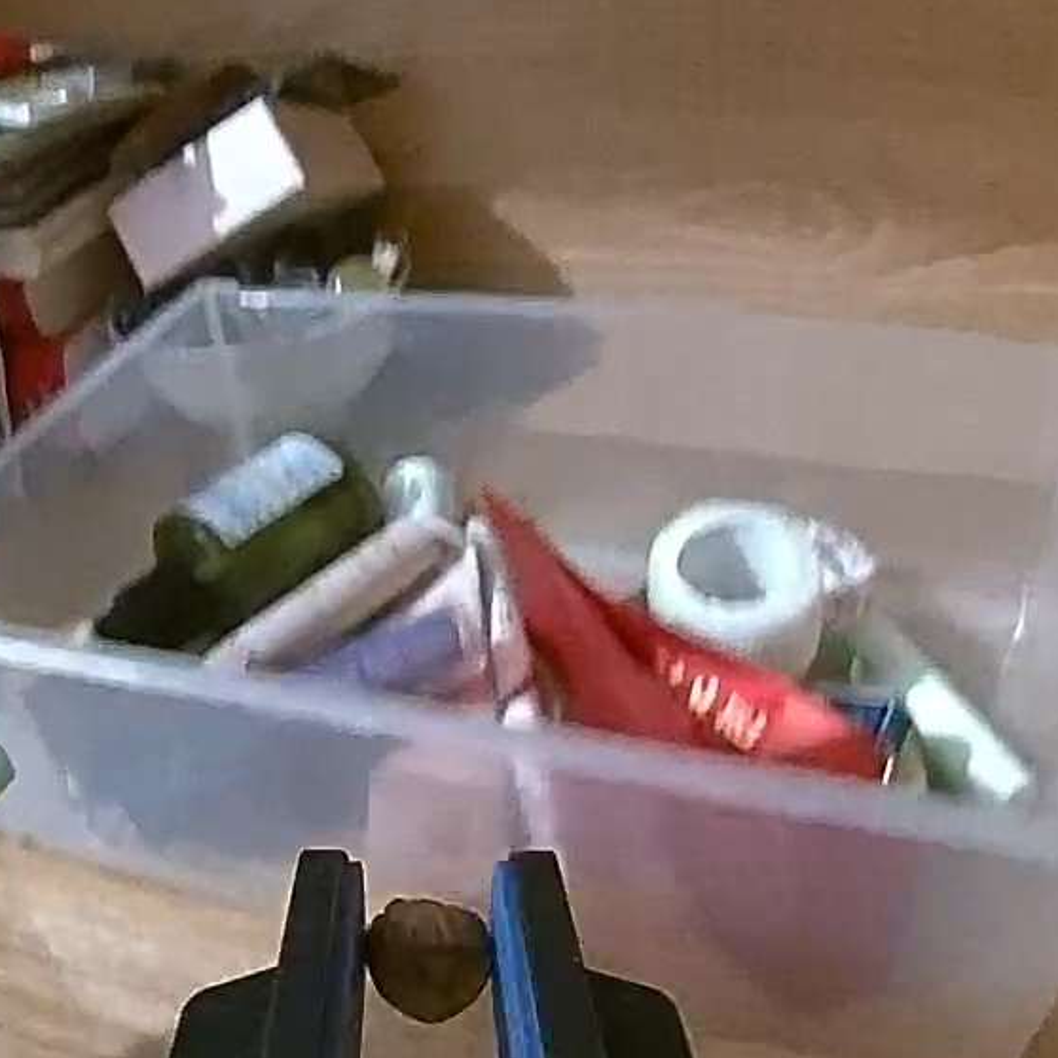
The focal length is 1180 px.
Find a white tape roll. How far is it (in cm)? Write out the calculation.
Pixel: (732, 571)
Endpoints: (656, 540), (823, 609)
Span in pixels = √((823 - 656)² + (609 - 540)²) = 181 px
Real span ≈ 3.9 cm
Distance from the camera = focal length × real span / span in pixels = 1180 × 3.9 / 181 = 25.4 cm
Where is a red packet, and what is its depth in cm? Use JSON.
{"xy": [626, 674], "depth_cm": 22.4}
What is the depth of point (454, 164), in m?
0.413
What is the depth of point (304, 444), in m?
0.325
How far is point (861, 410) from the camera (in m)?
0.286
